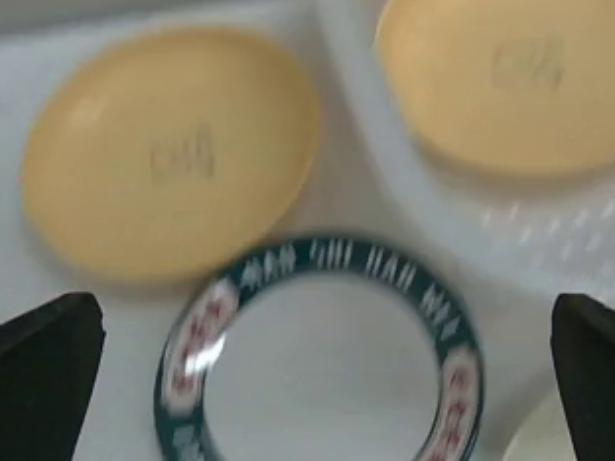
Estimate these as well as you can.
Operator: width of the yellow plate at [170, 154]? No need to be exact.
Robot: 201 mm
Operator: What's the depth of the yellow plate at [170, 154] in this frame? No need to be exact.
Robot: 516 mm
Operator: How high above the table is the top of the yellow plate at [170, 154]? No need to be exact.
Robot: 22 mm
